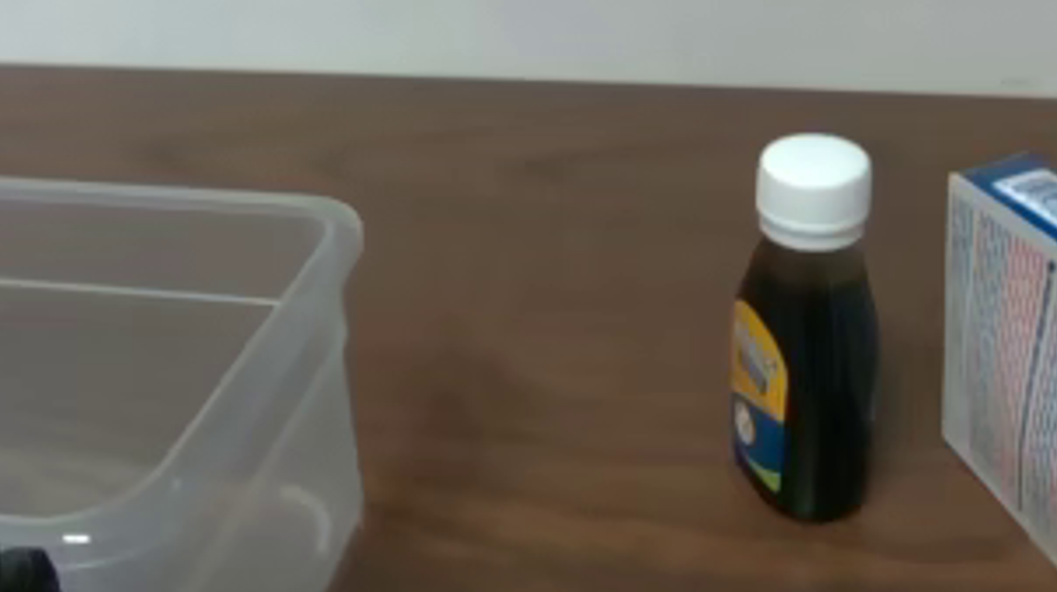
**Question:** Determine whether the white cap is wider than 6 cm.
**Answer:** No.

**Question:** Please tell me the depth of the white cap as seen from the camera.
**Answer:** 29 cm, roughly.

